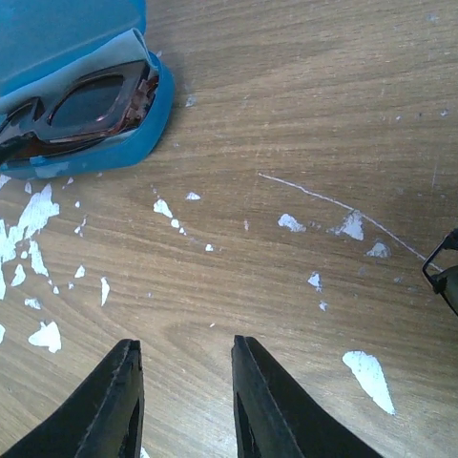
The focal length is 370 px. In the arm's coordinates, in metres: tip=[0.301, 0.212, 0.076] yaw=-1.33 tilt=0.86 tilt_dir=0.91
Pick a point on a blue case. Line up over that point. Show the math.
Blue case: at (19, 40)
Spot straight below the gripper: (283, 336)
Offset right in the picture ≈ -0.110 m
Offset up in the picture ≈ 0.147 m
Picture right, in the arm's axes = (cos(yaw), sin(yaw)) = (cos(-1.33), sin(-1.33)) = (0.238, -0.971)
Picture up, in the arm's axes = (-sin(yaw), cos(yaw)) = (0.971, 0.238)
Move = offset right · picture right + offset up · picture up = -0.110 · (0.238, -0.971) + 0.147 · (0.971, 0.238) = (0.117, 0.142) m
New position = tip + move = (0.301, 0.212) + (0.117, 0.142) = (0.418, 0.354) m
Length of the move = √(0.117² + 0.142²) = 0.184 m
Lined up before moving (within 0.02 m)? 0.184 ≥ 0.02, so no
